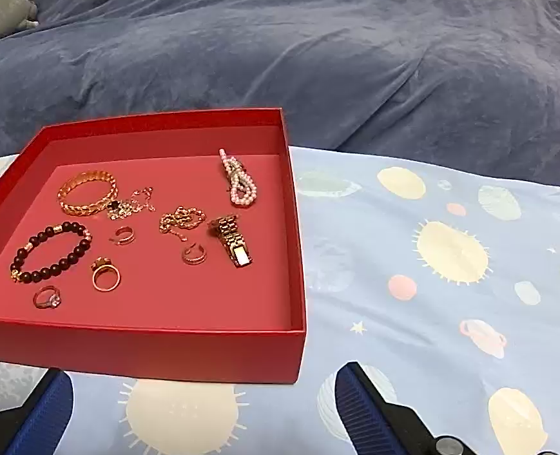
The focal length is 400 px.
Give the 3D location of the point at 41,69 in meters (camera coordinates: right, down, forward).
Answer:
(-0.522, -0.380, 0.737)

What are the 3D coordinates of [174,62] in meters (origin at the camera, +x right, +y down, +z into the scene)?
(-0.199, -0.338, 0.734)

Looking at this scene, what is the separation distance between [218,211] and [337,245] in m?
0.097

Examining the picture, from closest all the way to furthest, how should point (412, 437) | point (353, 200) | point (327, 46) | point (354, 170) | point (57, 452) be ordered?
point (412, 437) < point (57, 452) < point (353, 200) < point (354, 170) < point (327, 46)

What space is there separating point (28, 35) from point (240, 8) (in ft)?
2.026

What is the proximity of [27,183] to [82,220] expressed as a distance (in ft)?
0.247

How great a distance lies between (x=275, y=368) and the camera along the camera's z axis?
0.191 metres

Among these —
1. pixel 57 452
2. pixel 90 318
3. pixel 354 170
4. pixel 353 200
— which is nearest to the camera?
pixel 57 452

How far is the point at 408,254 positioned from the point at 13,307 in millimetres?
291

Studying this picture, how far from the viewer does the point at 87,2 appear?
100.8cm

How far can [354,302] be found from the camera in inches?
9.87

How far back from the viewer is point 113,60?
738 mm

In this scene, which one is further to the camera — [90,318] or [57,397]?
[90,318]

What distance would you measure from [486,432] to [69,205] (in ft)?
1.153

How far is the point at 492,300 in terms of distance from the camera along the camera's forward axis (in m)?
0.257

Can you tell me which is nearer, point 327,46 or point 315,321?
point 315,321

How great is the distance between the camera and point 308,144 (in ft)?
2.558

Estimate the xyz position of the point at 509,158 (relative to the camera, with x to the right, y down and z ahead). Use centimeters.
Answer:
(51.2, -15.6, 76.2)

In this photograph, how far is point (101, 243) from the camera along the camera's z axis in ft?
0.932

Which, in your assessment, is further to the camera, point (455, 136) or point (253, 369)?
point (455, 136)

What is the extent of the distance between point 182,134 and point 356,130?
48.4 centimetres

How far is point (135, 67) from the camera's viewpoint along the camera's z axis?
734 millimetres

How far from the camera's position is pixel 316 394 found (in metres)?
0.203
